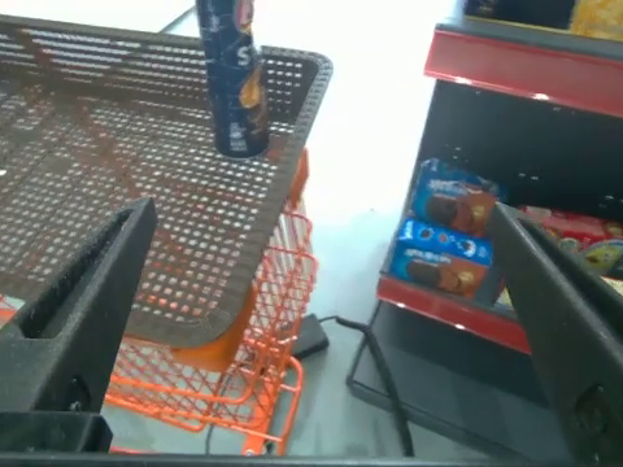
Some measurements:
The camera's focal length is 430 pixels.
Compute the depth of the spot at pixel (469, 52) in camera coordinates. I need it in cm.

41.1

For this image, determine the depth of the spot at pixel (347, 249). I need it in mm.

1249

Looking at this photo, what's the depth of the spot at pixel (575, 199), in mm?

663

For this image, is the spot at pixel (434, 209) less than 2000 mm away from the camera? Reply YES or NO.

YES

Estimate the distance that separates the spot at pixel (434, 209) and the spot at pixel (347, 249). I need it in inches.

21.8

